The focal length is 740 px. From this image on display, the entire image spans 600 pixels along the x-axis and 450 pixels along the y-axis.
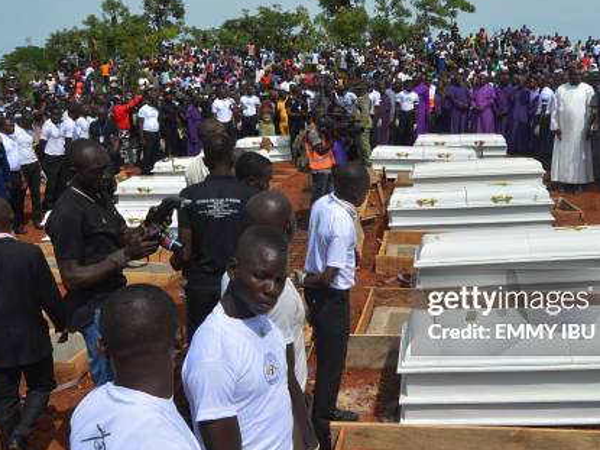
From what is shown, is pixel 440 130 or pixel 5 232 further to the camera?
pixel 440 130

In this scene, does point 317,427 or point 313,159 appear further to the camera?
point 313,159

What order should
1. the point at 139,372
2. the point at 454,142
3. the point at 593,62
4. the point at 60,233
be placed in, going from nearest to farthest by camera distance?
the point at 139,372 → the point at 60,233 → the point at 454,142 → the point at 593,62

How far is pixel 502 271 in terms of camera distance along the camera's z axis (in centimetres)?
607

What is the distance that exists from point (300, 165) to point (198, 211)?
8.69 meters

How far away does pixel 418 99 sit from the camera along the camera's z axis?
15.2m

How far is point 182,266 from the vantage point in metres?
4.21

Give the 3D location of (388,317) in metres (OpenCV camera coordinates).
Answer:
(0.78, 0.81, 6.48)

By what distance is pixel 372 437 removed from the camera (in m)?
4.27

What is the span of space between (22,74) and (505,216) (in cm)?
2227

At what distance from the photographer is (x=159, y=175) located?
10.8 meters

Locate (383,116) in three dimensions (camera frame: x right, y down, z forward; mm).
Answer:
(1723, -2227, 15115)

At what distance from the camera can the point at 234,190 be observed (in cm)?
407

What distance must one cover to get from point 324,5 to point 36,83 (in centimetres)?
2194

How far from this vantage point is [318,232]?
397cm

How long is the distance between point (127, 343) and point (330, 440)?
2549mm

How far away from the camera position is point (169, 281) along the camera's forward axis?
7.64 metres

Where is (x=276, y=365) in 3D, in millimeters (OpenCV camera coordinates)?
(-72, 442, 2347)

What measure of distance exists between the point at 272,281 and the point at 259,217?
0.79 meters

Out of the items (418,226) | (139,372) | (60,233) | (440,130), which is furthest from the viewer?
(440,130)

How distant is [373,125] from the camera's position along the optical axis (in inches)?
604

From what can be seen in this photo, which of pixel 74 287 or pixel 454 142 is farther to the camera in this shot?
pixel 454 142

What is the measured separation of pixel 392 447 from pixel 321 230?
53.9 inches
